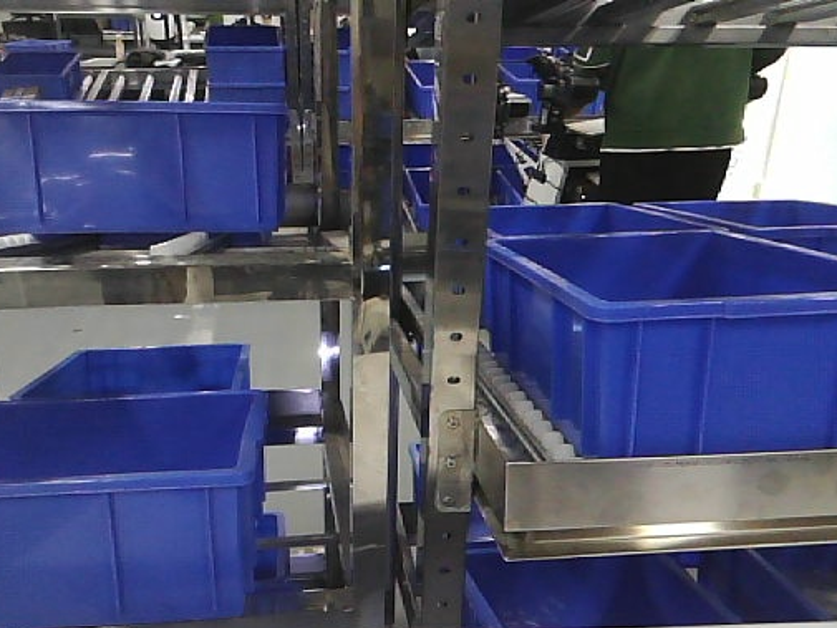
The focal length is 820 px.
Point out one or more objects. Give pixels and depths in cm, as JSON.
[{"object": "blue bin upper left shelf", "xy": [72, 169], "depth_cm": 110.8}, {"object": "blue bin", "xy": [141, 370], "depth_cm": 156.5}, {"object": "large blue bin right shelf", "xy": [672, 338], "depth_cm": 74.6}, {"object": "blue bin bottom right shelf", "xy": [768, 584], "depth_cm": 132.6}]
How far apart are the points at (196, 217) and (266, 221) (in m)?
0.096
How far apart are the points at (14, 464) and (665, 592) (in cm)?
103.0
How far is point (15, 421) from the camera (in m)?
1.151
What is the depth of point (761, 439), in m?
0.785
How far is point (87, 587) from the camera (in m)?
0.874
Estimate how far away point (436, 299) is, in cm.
80.8
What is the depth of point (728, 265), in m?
1.128
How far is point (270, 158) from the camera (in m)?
1.138
